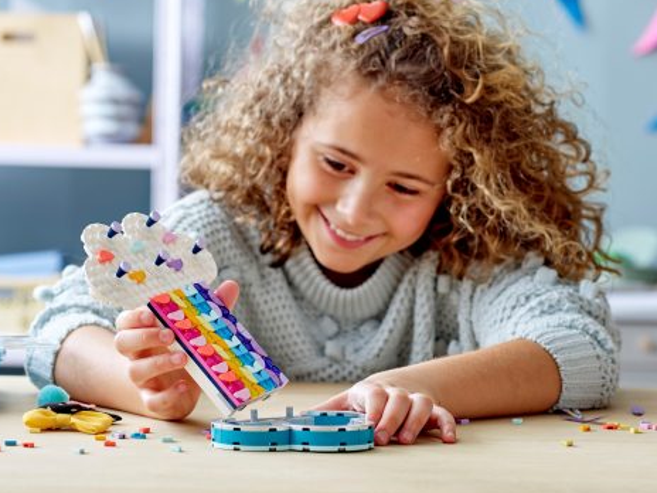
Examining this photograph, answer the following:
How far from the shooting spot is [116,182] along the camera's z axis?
288 cm

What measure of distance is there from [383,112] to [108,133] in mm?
1429

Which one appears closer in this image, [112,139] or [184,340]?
[184,340]

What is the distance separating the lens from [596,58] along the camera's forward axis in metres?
2.86

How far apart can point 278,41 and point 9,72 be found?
132 centimetres

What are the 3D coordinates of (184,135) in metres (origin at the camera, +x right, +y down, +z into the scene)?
(-0.25, -0.19, 2.23)

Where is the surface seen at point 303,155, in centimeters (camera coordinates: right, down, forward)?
(-2, -9, 130)

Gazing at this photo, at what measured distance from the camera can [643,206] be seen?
2.87m

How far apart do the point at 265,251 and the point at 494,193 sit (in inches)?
10.4

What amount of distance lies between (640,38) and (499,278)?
1669mm

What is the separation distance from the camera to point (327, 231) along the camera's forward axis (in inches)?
51.3

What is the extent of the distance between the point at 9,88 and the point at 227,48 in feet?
1.54

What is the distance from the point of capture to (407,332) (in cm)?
140

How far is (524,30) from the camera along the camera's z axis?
57.3 inches

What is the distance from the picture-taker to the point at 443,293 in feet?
4.58

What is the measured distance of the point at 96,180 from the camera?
2876 millimetres

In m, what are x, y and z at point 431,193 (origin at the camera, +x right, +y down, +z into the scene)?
(0.10, -0.05, 1.30)

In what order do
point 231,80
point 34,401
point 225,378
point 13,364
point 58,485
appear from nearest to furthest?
point 58,485, point 225,378, point 34,401, point 231,80, point 13,364

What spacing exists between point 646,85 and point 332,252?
1729 millimetres

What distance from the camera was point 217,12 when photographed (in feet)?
9.38

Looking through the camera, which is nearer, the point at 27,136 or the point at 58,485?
the point at 58,485

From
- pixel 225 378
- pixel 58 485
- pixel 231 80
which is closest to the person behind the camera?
pixel 58 485

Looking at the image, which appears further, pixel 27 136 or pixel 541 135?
pixel 27 136
